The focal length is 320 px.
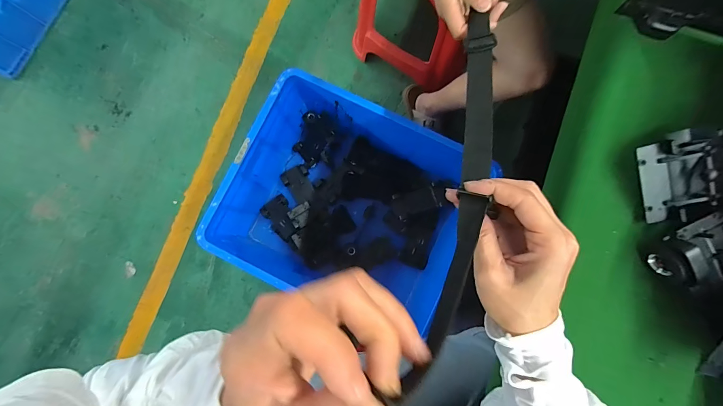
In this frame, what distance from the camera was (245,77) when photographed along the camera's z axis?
3.726 feet

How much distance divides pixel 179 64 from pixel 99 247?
677 mm

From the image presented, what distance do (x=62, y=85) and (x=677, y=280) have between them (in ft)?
5.52

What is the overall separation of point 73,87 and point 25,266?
2.104 ft

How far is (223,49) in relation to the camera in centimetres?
115.8

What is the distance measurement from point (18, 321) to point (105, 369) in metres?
1.25

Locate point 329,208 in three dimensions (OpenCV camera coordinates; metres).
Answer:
(-0.101, 0.019, 1.023)

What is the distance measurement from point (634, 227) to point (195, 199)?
110.7 centimetres

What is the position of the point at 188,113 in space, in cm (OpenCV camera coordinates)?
(-58.9, -30.7, 110.1)

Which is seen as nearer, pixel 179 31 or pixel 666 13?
pixel 666 13

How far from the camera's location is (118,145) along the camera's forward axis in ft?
3.68

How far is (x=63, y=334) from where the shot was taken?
3.526 feet

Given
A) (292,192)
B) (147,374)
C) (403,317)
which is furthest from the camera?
(292,192)

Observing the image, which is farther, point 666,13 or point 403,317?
point 666,13

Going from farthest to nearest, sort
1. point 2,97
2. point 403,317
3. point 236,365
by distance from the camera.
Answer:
point 2,97
point 403,317
point 236,365

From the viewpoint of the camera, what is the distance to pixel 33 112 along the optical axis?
1.14m

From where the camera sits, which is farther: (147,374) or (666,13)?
(666,13)

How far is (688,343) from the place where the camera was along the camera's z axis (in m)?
0.29

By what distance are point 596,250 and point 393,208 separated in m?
0.72

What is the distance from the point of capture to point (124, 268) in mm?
1070

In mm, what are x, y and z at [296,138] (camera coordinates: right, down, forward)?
(-211, -208, 1046)

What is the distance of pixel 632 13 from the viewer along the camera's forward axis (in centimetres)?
33.3

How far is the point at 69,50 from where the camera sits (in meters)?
1.19
